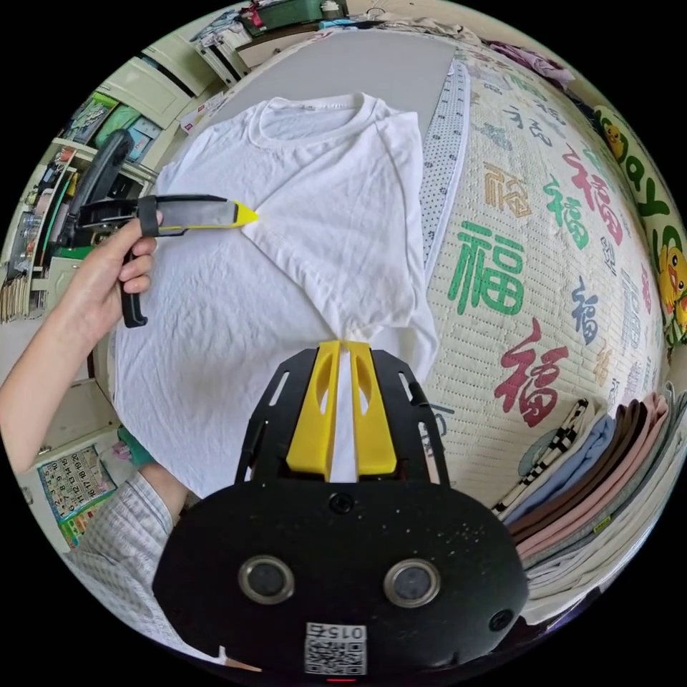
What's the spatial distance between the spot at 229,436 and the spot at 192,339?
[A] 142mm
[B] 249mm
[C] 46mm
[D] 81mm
[A] 142mm
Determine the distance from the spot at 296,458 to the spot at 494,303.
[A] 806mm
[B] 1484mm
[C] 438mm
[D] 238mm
[D] 238mm
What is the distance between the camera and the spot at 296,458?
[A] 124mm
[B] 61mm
[B] 61mm
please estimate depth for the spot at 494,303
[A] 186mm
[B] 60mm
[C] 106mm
[A] 186mm
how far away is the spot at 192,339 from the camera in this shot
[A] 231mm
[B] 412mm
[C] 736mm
[A] 231mm
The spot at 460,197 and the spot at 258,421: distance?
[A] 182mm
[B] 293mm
[B] 293mm
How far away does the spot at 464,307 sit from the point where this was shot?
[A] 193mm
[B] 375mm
[A] 193mm
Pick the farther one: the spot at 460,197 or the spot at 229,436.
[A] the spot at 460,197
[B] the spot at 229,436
[B] the spot at 229,436
